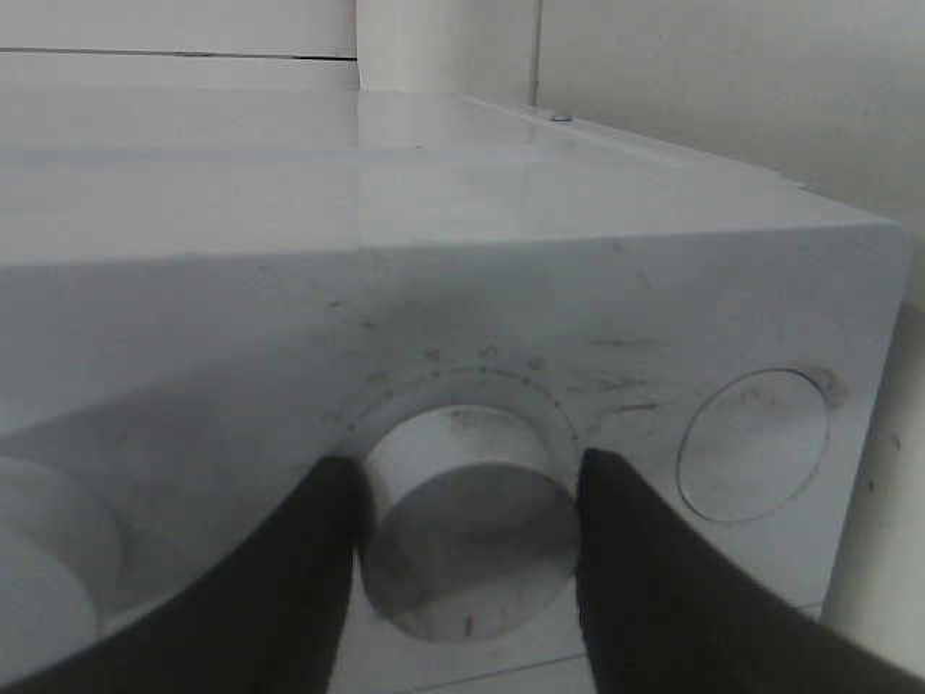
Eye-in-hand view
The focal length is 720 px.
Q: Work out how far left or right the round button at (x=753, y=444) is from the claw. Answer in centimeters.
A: right: 5.9
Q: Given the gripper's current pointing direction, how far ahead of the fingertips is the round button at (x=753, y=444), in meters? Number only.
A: 0.026
